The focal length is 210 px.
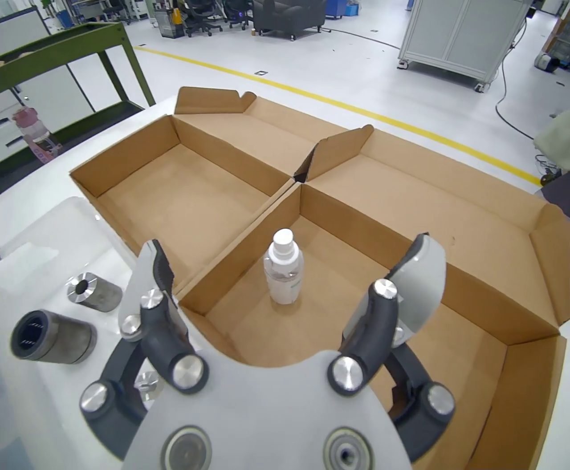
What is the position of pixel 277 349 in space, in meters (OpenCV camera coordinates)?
(0.002, 0.138, 0.239)

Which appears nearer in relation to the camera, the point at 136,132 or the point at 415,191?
the point at 415,191

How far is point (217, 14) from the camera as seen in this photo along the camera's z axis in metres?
3.176

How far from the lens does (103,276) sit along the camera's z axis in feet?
1.005

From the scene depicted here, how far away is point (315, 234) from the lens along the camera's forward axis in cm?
31.8

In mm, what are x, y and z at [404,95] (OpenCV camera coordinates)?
(1087, -1114, 1690)

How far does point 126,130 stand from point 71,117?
1.528 metres

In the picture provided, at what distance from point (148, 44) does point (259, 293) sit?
450.3 cm

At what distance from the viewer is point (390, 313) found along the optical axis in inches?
2.93

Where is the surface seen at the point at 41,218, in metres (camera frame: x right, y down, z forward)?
(-0.288, -0.012, 0.247)

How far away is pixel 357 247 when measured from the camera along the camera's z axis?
297 mm

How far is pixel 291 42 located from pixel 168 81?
5.334ft

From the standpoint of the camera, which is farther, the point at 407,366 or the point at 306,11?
the point at 306,11

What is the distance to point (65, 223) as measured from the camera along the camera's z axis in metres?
0.267

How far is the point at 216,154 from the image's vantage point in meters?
0.397

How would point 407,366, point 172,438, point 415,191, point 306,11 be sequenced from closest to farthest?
point 172,438 → point 407,366 → point 415,191 → point 306,11

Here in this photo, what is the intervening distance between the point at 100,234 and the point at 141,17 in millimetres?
6251

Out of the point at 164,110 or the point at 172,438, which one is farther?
the point at 164,110

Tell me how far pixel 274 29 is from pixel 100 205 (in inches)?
133.26

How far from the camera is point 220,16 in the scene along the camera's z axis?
132.00 inches

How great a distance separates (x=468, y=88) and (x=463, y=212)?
244.7cm

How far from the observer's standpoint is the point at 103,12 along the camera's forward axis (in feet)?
11.403

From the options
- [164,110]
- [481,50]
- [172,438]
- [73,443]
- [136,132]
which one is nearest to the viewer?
[172,438]
